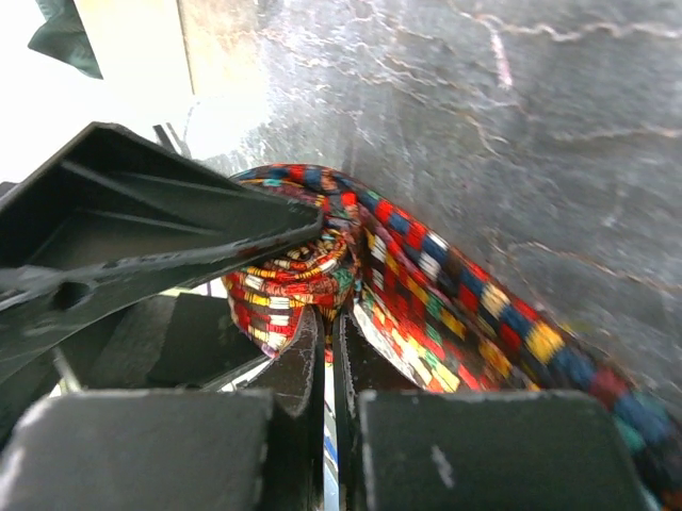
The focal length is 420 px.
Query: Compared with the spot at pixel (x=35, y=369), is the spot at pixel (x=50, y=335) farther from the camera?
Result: No
